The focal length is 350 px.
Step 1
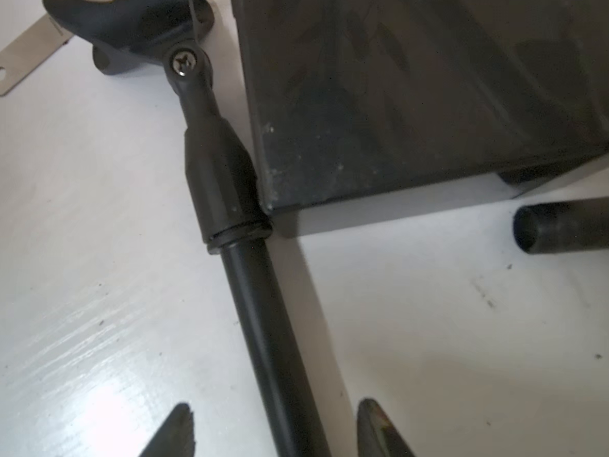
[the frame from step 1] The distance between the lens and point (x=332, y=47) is 105 mm.
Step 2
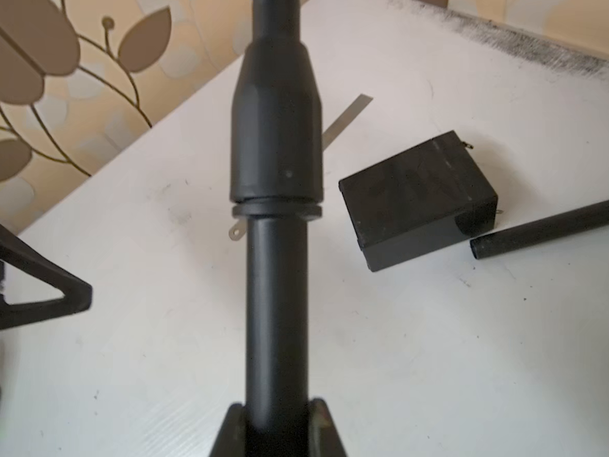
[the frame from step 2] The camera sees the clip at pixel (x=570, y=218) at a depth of 263 mm.
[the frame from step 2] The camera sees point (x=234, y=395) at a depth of 282 mm.
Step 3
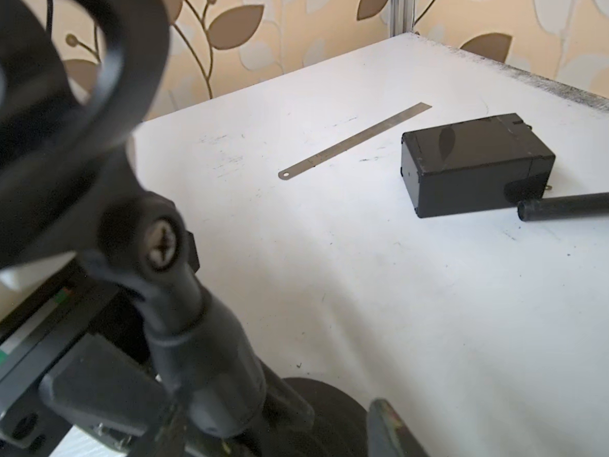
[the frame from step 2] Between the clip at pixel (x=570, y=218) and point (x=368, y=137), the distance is 181 mm.
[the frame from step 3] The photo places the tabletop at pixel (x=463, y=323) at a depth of 245 mm.
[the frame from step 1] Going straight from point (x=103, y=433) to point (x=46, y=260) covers 69 mm.
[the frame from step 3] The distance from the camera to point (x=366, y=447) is 189 mm.
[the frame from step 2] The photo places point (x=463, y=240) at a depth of 289 mm.
